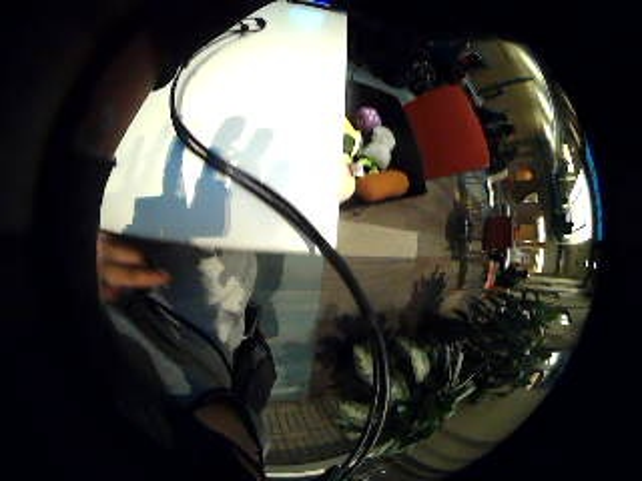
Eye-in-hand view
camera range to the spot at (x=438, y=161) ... 40.4 cm.
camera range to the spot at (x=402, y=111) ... 40.1 cm.
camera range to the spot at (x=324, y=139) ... 13.0 cm.
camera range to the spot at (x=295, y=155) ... 12.3 cm.
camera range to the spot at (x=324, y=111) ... 12.8 cm.
